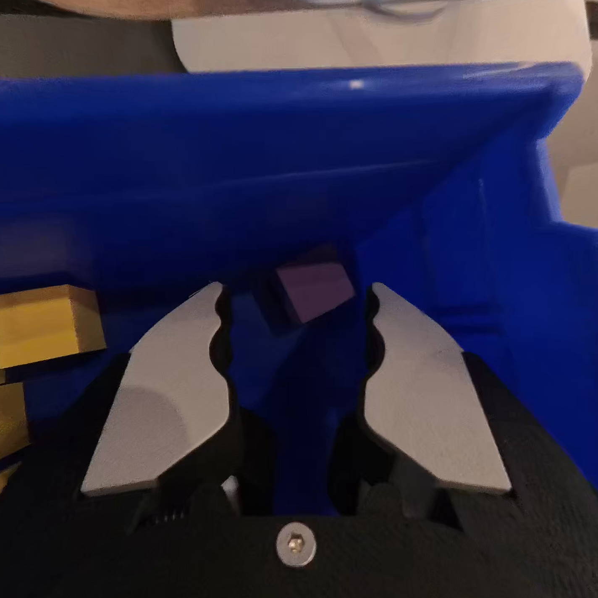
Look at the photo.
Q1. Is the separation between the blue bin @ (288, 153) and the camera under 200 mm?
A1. Yes.

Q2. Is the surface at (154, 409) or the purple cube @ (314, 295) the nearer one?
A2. The surface at (154, 409).

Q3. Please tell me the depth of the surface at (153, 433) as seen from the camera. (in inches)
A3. ~2.7 in.

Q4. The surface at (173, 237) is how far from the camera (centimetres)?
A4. ~10.6 cm.

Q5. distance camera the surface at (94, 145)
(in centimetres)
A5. ~6.2 cm.

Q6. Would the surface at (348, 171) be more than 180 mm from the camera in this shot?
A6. No.

